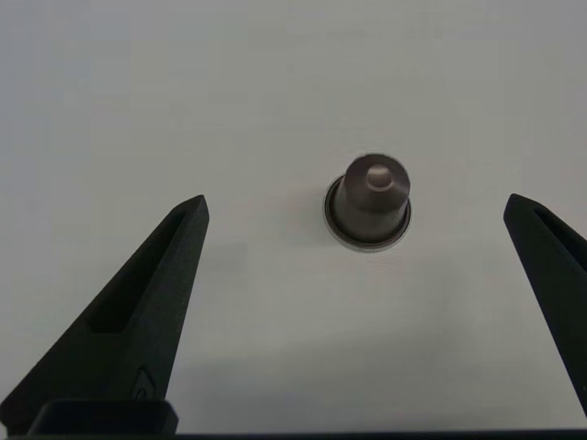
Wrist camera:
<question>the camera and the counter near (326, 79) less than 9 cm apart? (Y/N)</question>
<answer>N</answer>
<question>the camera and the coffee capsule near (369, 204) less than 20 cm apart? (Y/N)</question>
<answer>Y</answer>
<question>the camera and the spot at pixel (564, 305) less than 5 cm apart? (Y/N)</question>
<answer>N</answer>
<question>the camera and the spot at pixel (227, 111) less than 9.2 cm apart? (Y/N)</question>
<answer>N</answer>
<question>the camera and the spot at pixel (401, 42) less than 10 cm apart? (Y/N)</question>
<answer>N</answer>
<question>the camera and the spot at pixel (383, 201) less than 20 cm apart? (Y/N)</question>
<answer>Y</answer>
